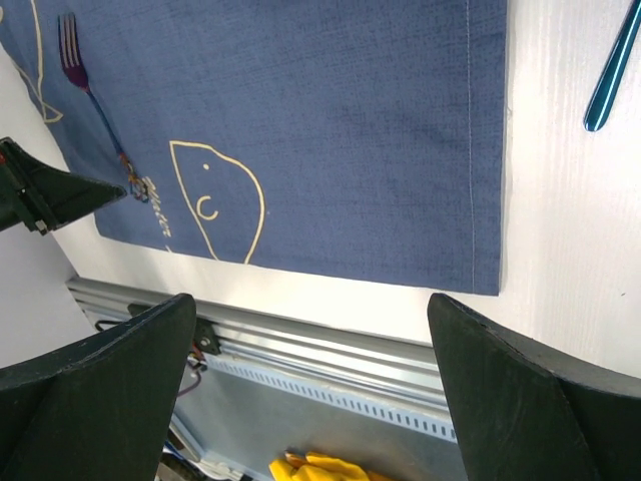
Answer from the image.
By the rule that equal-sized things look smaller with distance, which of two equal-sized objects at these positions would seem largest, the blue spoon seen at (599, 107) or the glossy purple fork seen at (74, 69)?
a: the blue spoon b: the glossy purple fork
a: the blue spoon
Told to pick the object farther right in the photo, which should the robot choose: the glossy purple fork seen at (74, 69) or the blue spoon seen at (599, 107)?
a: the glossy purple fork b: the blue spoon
b: the blue spoon
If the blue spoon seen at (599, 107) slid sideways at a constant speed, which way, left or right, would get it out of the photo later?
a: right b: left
b: left
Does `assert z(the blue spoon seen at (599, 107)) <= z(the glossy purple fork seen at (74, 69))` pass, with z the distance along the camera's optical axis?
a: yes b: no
a: yes
